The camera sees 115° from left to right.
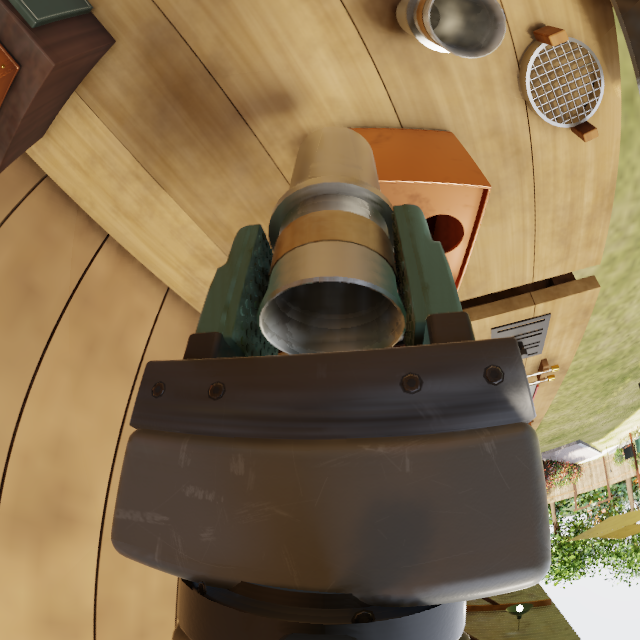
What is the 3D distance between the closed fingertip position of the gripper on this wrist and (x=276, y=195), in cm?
27.2

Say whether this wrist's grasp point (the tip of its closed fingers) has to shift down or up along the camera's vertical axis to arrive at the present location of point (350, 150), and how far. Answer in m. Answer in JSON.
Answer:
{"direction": "up", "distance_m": 0.053}

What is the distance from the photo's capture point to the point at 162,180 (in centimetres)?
34.1

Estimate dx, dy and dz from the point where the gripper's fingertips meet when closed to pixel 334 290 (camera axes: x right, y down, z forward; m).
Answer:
(0.001, 0.016, 0.015)

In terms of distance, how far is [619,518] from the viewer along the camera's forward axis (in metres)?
4.248

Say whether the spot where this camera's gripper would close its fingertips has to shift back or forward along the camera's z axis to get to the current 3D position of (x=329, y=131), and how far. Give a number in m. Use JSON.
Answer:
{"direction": "forward", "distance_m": 0.023}

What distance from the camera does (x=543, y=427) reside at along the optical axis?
4.154 meters

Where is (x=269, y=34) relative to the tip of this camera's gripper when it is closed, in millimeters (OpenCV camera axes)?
(-52, -232, 80)

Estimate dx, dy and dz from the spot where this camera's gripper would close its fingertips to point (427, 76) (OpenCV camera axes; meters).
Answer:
(0.098, -0.206, 0.106)

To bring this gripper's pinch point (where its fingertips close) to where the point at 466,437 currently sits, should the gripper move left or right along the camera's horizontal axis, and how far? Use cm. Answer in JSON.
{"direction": "right", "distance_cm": 2.2}

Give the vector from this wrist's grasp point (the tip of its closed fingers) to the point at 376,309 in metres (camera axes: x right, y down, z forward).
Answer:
(0.017, 0.025, -0.003)

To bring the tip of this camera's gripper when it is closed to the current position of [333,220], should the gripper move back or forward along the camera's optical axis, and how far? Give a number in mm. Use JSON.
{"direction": "back", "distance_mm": 26}

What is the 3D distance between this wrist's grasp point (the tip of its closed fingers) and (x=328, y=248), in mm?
34

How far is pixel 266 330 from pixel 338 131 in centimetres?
11.6

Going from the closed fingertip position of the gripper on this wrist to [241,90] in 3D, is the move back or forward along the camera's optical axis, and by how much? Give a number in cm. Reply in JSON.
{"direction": "forward", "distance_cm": 12.8}

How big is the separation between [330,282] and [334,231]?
4.8 cm

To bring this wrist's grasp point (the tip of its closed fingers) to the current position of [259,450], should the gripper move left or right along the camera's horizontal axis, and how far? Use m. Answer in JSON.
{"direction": "left", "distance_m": 0.018}

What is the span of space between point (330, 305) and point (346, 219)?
4.4 centimetres

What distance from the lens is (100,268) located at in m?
0.407

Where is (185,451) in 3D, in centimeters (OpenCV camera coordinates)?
(-2.9, 2.9, 6.2)
